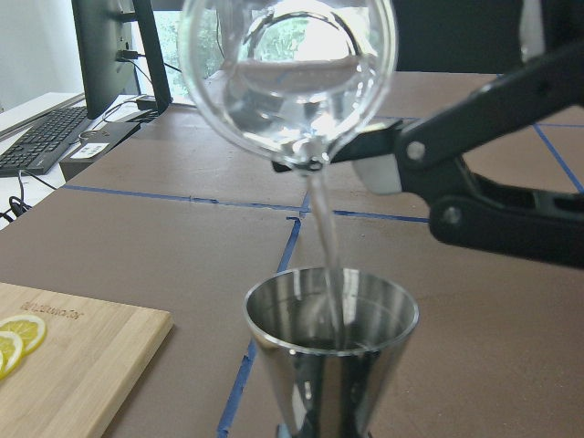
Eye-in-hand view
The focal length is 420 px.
Which object, the point at (61,135) or the metal cup, has more distance to the camera? Reply in plain English. (Use "null" if it's out of view.)
Answer: Of the pair the point at (61,135) and the metal cup, the one farther out is the point at (61,135).
The point at (2,192) — depth? Reply in plain English.
Answer: The camera sees the point at (2,192) at a depth of 89.1 centimeters.
What's the camera's distance to the point at (363,180)? Reply in plain English.
Answer: The z-distance from the camera to the point at (363,180) is 13.2 centimeters.
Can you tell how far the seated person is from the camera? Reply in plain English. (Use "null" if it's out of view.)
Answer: null
